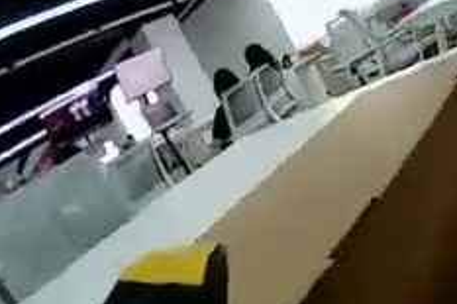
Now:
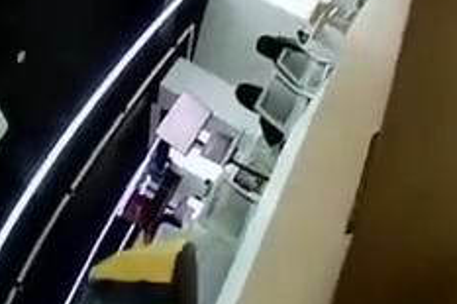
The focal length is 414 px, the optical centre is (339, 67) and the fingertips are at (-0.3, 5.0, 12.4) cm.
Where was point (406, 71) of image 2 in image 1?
[413, 162]
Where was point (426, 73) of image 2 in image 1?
[423, 170]
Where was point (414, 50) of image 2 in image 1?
[425, 149]
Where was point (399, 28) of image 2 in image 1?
[420, 127]
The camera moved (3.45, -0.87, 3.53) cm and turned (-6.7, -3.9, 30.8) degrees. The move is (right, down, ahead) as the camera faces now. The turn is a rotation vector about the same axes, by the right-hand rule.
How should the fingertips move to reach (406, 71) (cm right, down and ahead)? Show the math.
Match in image 1: (413, 162)
Lens distortion: small
Corrected for the turn = (413, 162) rotated by (6.7, 3.9, -30.8) degrees = (466, 57)
Disparity in x = 466 - 406 = 60 px
Pixels from centre = 466 - 339 = 127 px
Depth = (focal length * move right - pixels from centre * move ahead) / disparity = (414 * 3.45 - 127 * 3.53) / 60 = (1428.3 - 448.31) / 60 = 979.99 / 60 = 16.3 cm
Right of the camera = (x - centre x) * depth / focal length = (406 - 339) * 16.3 / 414 = 2.6 cm
Down from the camera = (y - centre y) * depth / focal length = (71 - 67) * 16.3 / 414 = 0.2 cm
From the fingertips = (right, down, depth) - fingertips = (2.6, 0.2, 16.3) - (-0.3, 5.0, 12.4) = (2.9, -4.8, 3.9) cm
If I closed now, would that point be between the fingertips? no
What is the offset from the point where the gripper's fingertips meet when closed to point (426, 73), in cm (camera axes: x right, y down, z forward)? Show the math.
Match in image 1: (423, 170)
Lens distortion: too large to triangulate
Estimated depth ~ 18.0 cm
Right of the camera = (x - centre x) * depth / focal length = (426 - 339) * 18.0 / 414 = 3.8 cm
Down from the camera = (y - centre y) * depth / focal length = (73 - 67) * 18.0 / 414 = 0.3 cm
From the fingertips = (right, down, depth) - fingertips = (3.8, 0.3, 18.0) - (-0.3, 5.0, 12.4) = (4.1, -4.7, 5.6) cm
If I closed now, would that point be between the fingertips? no
